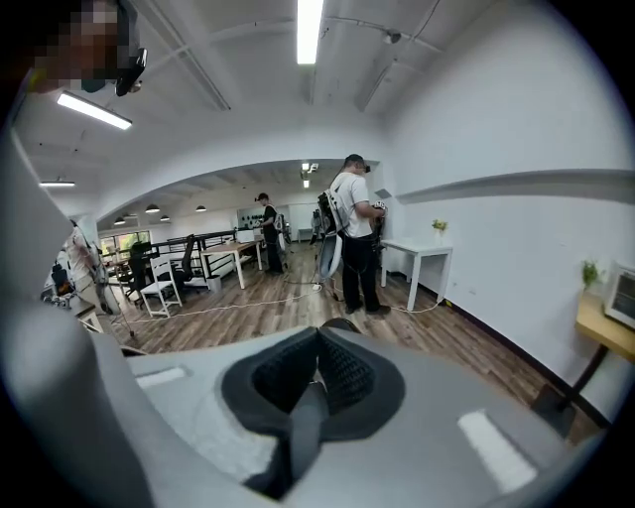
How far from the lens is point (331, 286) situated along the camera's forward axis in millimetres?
2602

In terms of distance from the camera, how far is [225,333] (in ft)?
4.621

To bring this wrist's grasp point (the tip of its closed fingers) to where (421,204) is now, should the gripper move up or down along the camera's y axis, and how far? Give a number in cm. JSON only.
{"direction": "up", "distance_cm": 79.5}

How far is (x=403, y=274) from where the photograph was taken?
2662mm

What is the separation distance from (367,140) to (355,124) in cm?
39.3

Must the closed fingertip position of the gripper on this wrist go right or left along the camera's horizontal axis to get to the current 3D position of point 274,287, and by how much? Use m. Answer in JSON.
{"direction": "left", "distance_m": 0.790}

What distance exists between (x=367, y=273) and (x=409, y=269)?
149.8 centimetres

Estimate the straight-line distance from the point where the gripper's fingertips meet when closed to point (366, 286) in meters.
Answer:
1.602

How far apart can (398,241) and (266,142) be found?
2781mm

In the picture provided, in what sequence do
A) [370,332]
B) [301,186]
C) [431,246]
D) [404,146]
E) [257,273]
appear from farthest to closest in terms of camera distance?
[301,186] → [257,273] → [404,146] → [431,246] → [370,332]

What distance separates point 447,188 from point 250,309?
3.070 m

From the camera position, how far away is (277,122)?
7.107 feet

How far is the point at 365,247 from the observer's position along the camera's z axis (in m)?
1.421

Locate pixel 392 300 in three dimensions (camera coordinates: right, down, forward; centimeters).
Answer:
(107.2, 67.0, 195.0)

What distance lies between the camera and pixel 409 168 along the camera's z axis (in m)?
1.966

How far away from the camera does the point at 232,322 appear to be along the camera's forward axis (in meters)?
1.610

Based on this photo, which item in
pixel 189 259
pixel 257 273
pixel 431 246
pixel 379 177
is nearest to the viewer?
pixel 431 246

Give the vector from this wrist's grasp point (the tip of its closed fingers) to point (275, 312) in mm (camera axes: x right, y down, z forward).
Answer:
(-552, 729, 1763)

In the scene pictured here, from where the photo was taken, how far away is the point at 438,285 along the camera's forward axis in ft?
5.693

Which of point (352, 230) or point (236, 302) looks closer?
point (352, 230)

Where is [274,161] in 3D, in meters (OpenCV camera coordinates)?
(-0.759, -1.627, 2.337)

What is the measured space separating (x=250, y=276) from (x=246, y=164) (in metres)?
2.382

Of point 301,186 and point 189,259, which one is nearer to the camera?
point 189,259

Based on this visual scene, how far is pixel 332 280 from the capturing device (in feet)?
9.342

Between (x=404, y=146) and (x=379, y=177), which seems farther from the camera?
(x=379, y=177)

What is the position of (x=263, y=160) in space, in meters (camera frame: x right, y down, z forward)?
(-0.956, -1.652, 2.312)

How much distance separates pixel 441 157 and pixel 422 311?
6.370ft
